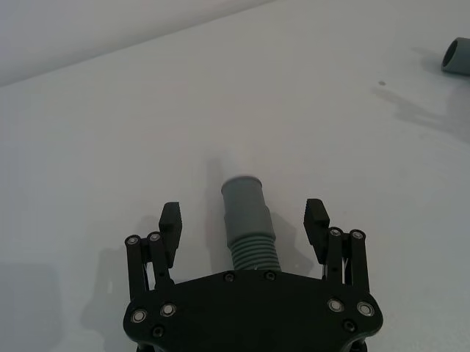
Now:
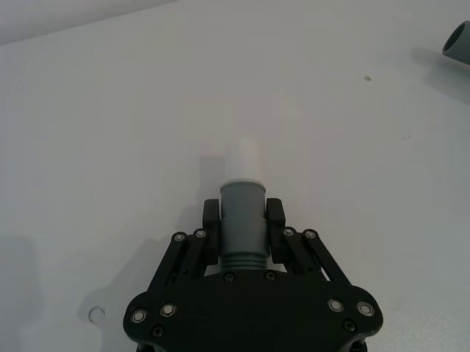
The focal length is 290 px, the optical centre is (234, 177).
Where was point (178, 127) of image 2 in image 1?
[206, 135]
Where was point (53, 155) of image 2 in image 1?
[96, 164]
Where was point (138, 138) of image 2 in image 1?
[170, 147]
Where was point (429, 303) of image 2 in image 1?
[456, 288]
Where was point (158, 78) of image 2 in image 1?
[185, 93]
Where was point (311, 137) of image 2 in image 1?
[330, 139]
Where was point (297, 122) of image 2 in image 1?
[316, 126]
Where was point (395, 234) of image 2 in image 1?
[417, 224]
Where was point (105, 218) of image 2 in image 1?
[144, 217]
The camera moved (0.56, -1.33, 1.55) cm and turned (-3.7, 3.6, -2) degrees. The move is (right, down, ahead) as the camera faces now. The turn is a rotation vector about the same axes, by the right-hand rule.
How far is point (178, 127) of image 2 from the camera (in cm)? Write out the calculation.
In image 1: (206, 135)
Lens distortion: small
With the camera's turn undone = (206, 135) rotated by (3.7, -3.6, 2) degrees = (189, 114)
Parallax in y = 114 - 127 = -13 px
Pixels from centre = 114 - 177 = -63 px
Depth = (focal length * move down - pixels from centre * move ahead) / parallax = (290 * (-1.33) - (-63) * 1.55) / (-13) = (-385.7 - (-97.65)) / (-13) = -288.05 / (-13) = 22.2 cm
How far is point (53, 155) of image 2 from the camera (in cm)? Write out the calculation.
In image 1: (96, 164)
Lens distortion: small
With the camera's turn undone = (96, 164) rotated by (3.7, -3.6, 2) degrees = (73, 139)
Parallax in x = 73 - 53 = 20 px
Pixels from centre = 73 - 234 = -161 px
Depth = (focal length * move right - pixels from centre * move ahead) / parallax = (290 * 0.56 - (-161) * 1.55) / 20 = (162.4 - (-249.55)) / 20 = 411.95 / 20 = 20.6 cm
